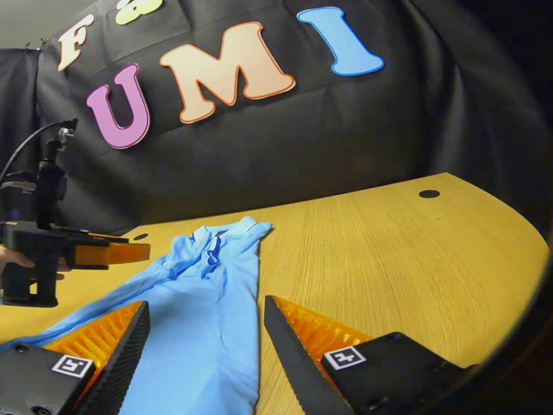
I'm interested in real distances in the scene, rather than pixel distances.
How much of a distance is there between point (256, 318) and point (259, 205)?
1.638 ft

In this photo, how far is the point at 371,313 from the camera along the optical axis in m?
0.226

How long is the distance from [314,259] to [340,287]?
9.0 centimetres

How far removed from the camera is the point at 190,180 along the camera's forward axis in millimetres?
703

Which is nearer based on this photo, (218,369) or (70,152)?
(218,369)

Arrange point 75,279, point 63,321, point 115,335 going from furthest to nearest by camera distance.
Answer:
point 75,279 → point 63,321 → point 115,335

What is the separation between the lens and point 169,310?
0.919 ft

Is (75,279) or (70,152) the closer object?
(75,279)

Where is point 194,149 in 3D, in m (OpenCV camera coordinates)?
(-0.240, -0.200, 0.664)

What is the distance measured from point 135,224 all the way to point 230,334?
74.6 centimetres

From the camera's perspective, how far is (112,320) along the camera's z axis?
3.60 inches

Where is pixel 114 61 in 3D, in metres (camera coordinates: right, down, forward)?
(-0.527, -0.612, 0.548)

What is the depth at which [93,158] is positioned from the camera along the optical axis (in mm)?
683

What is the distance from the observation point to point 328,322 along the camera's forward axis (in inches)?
4.50

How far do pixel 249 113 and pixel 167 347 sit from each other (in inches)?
25.01

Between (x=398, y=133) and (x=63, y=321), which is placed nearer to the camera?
(x=63, y=321)

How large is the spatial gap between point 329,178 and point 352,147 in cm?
12.2

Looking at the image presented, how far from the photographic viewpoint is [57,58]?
506mm

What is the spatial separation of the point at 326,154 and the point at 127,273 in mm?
598

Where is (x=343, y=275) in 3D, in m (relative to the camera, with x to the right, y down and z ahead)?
(0.100, 0.104, 0.311)

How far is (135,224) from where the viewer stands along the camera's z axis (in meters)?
0.782

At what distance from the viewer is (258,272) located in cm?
35.3

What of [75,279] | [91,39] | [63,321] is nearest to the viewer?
[63,321]
